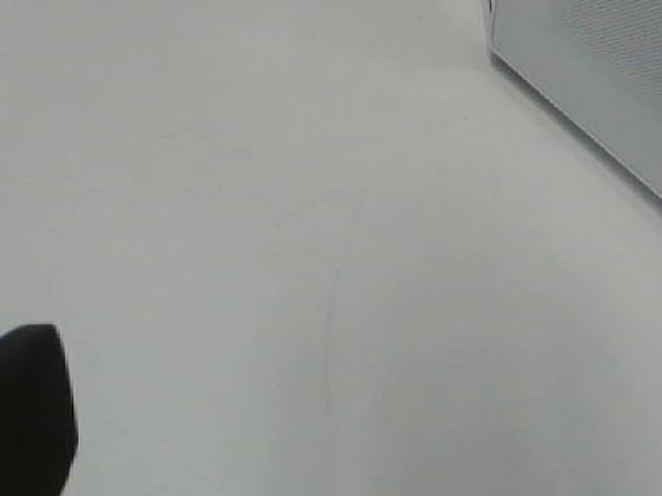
sensor-to-pixel (173, 481) distance (inches):
15.0
pixel (519, 348) range from camera (inches):
16.1
camera depth of pixel (201, 124) (inches):
20.1
camera range to pixel (420, 126) (inches):
19.8
pixel (301, 420) camera distance (inches):
15.5
camera range to pixel (264, 488) (inches):
14.8
pixel (44, 212) range from camera (inches):
18.7
